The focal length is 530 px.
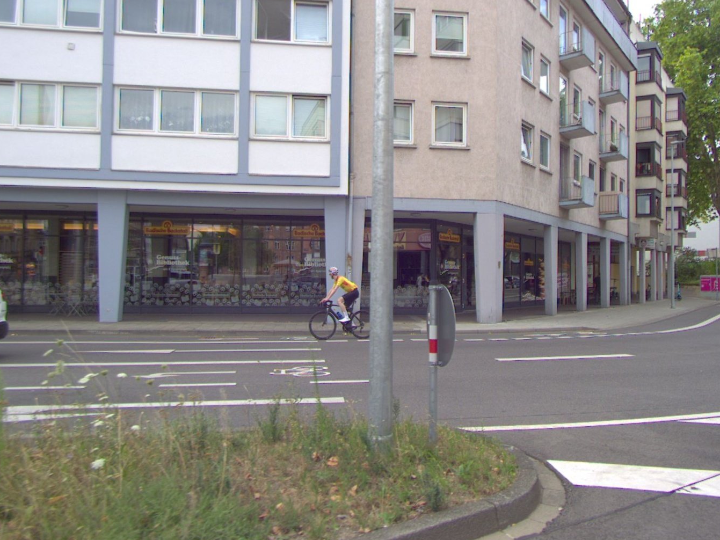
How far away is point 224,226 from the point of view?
23.2 metres

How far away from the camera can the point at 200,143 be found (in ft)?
50.2

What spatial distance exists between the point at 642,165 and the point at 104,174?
28.7 meters

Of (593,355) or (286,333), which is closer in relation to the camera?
(593,355)

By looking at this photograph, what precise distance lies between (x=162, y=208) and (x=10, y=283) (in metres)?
10.1

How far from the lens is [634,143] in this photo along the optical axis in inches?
1219

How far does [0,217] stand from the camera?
1786 cm

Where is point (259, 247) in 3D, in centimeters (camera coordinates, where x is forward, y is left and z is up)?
(2521, 482, 105)

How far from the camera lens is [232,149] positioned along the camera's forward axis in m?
15.4

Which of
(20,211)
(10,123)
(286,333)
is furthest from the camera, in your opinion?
(20,211)

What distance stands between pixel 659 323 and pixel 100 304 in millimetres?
17554

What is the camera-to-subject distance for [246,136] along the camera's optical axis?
1542cm

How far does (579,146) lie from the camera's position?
23.4m

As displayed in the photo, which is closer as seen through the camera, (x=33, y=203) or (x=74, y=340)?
(x=74, y=340)

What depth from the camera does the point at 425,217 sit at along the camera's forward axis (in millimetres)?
19487

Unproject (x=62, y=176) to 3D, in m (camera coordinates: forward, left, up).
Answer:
(14.90, 8.44, 2.56)

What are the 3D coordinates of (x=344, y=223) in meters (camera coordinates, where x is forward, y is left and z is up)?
(16.17, 0.46, 1.39)

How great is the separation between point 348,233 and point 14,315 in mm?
9311

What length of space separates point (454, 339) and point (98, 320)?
9.62 metres

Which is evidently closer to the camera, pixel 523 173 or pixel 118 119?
pixel 118 119

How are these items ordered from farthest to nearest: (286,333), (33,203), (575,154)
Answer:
(575,154) > (33,203) > (286,333)

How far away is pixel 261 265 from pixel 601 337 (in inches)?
648

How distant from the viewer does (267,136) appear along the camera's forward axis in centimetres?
1548
